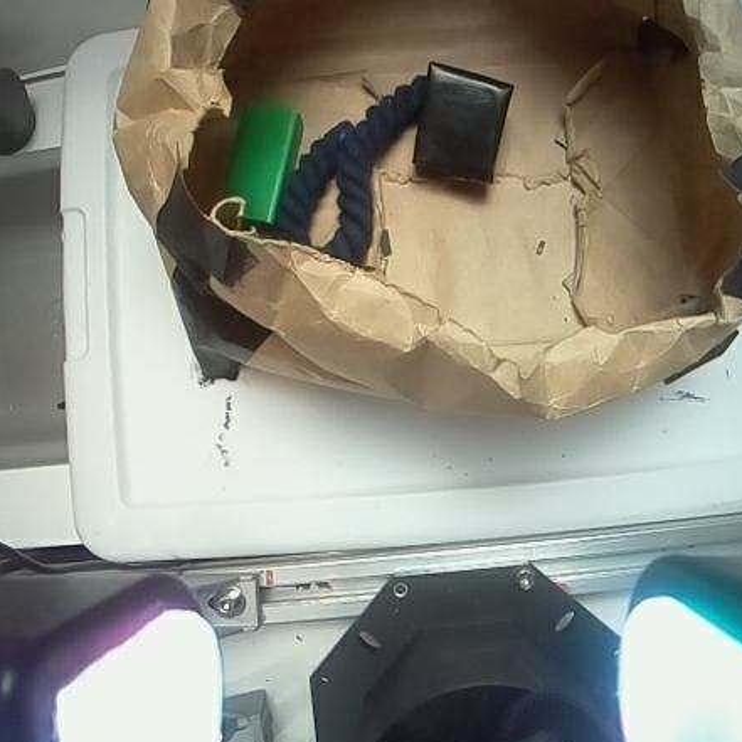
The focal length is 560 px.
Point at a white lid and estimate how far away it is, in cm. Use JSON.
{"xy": [445, 473], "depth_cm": 28.1}
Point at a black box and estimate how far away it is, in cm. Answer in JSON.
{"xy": [461, 120], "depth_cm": 26.5}
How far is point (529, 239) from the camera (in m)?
0.288
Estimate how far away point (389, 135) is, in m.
0.285
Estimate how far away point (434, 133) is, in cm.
26.9
